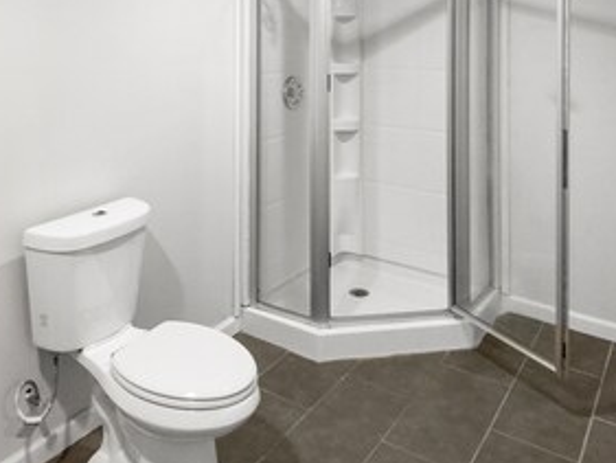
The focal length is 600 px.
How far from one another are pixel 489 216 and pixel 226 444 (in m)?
1.70

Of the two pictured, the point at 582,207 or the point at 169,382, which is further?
the point at 582,207

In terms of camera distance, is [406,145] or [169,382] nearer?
[169,382]

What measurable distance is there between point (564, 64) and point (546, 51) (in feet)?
2.31

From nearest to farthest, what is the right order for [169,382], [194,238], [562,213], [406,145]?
1. [169,382]
2. [562,213]
3. [194,238]
4. [406,145]

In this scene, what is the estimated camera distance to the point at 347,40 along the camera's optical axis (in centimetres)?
338

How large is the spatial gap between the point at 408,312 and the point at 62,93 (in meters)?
1.90

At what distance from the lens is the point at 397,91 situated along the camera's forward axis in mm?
3394

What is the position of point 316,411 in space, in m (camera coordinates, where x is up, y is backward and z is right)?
(-0.69, -2.56, 0.03)

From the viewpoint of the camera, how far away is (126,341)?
6.99 ft

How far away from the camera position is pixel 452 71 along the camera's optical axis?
288 cm

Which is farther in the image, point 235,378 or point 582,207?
point 582,207

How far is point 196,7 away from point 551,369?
216 cm

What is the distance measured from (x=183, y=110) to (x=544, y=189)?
5.98ft

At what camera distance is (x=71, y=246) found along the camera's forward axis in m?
1.95

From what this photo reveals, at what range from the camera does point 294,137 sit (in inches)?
124

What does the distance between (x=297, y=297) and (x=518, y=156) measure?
4.43ft

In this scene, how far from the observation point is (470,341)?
9.97ft

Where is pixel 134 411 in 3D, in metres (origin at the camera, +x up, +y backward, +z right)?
(-0.50, -1.85, -0.51)

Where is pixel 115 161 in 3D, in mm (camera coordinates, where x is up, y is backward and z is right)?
(289, -2322, -766)

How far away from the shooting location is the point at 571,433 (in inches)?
96.6

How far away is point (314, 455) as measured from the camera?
2316 mm

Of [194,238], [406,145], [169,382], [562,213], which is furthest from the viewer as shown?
[406,145]
